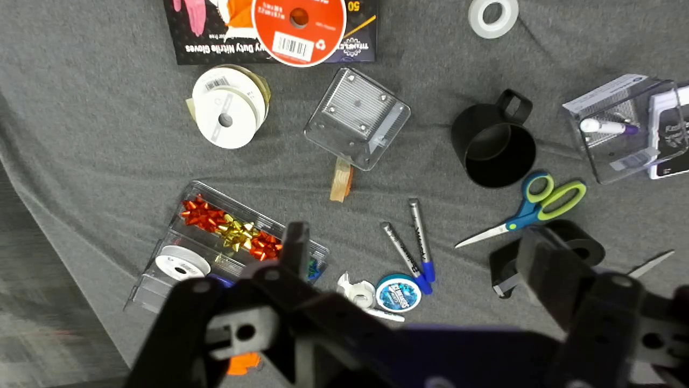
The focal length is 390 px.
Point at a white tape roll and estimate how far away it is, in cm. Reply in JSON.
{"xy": [476, 19], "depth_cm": 47.7}
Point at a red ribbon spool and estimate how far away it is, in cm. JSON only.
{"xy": [322, 27], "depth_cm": 42.6}
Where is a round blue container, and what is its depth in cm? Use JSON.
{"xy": [399, 293], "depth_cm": 71.6}
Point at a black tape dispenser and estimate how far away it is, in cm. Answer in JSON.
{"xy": [503, 261], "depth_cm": 64.6}
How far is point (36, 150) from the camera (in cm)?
62.4
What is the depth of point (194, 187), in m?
0.636
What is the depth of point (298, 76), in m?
0.540
